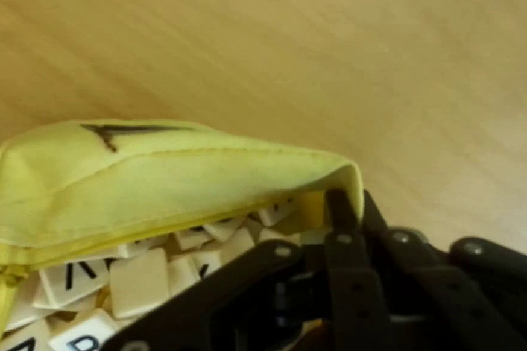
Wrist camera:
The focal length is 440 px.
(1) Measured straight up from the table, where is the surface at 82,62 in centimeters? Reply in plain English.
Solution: The surface at 82,62 is 0.0 cm above the table.
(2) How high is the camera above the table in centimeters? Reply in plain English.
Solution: The camera is 16.7 cm above the table.
